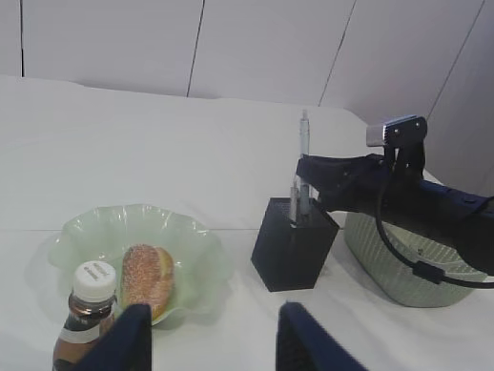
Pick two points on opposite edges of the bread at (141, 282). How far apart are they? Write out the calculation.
Physical span: about 5.8 cm
Opposite edges: (122, 282), (173, 282)
Apparent span = 173 - 122 = 51 px
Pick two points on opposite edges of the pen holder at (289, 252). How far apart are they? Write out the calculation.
Physical span: about 9.5 cm
Opposite edges: (259, 234), (326, 256)
Apparent span = sqrt((326 - 259)^2 + (256 - 234)^2) = 71 px
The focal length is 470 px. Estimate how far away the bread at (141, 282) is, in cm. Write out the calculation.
Depth = focal length * physical span / apparent span = 470 * 5.8 / 51 = 53.5 cm
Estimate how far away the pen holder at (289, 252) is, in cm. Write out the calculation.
Depth = focal length * physical span / apparent span = 470 * 9.5 / 71 = 62.9 cm
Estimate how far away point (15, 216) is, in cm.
67.1
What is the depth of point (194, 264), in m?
0.629
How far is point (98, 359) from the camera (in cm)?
9.0
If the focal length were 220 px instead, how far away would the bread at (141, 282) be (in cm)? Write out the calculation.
Depth = focal length * physical span / apparent span = 220 * 5.8 / 51 = 25.0 cm
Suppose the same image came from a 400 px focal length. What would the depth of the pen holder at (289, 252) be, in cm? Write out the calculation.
Depth = focal length * physical span / apparent span = 400 * 9.5 / 71 = 53.5 cm
